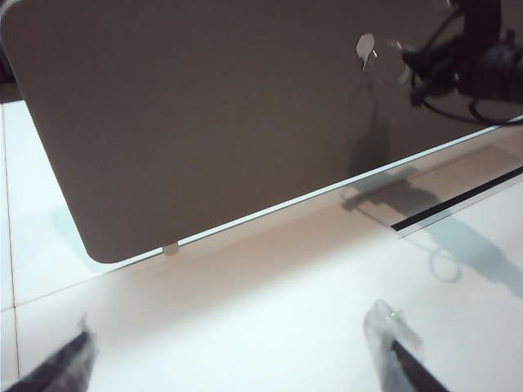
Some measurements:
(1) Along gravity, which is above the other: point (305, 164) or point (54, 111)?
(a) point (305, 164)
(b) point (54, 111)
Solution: (b)
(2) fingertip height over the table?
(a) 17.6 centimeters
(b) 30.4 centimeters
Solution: (b)
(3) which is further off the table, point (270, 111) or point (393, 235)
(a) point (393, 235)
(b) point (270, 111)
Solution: (b)
